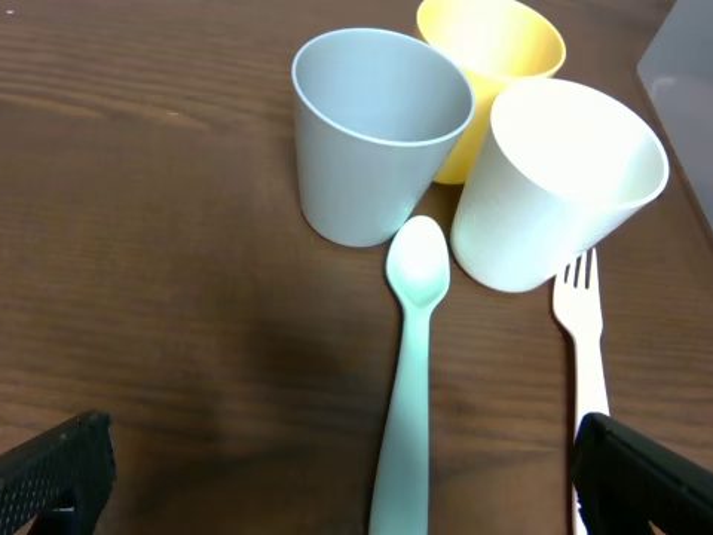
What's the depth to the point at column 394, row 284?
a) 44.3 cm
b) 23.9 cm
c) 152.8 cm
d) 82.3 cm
b
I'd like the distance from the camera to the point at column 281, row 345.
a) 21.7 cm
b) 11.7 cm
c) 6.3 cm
a
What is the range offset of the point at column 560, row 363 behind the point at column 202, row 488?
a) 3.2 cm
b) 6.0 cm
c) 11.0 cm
b
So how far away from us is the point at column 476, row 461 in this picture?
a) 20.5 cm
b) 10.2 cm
a
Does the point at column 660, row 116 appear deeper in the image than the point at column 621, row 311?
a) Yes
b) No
a
